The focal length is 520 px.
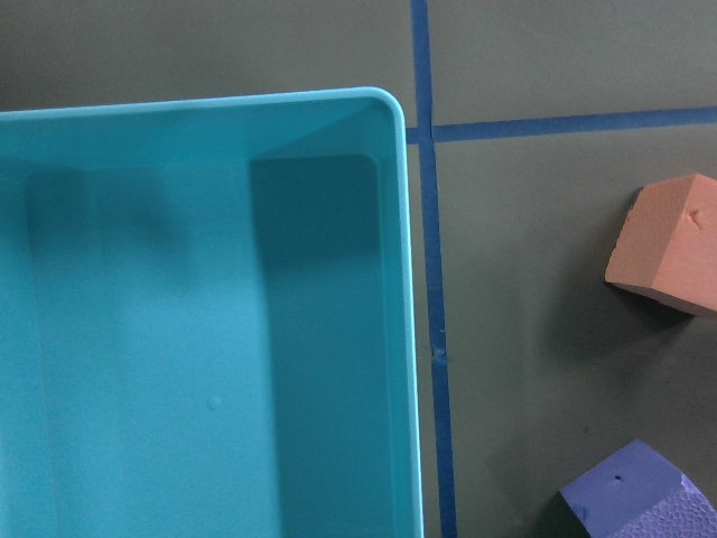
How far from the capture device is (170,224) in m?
0.328

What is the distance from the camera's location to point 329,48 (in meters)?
0.320

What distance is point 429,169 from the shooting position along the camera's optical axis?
323mm

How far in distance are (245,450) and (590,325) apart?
233 millimetres

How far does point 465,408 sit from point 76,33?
34.1 cm

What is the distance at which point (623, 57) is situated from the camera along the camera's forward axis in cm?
31.4

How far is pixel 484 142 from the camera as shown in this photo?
12.63 inches

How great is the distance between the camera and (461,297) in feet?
1.075

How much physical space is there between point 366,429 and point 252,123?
19.9 centimetres

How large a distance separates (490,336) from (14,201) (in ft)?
1.013

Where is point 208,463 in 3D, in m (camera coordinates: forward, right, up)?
(0.337, -0.097, -0.125)

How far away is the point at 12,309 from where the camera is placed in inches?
12.49

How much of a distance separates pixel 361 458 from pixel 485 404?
0.087 metres

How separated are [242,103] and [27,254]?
0.672ft

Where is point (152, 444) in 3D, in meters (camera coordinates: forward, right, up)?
(0.338, -0.134, -0.113)

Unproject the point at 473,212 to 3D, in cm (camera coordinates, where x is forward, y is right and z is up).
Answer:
(32.4, 7.2, 3.7)

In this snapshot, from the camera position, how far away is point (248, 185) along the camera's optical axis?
325mm

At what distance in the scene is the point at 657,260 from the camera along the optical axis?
0.885 ft
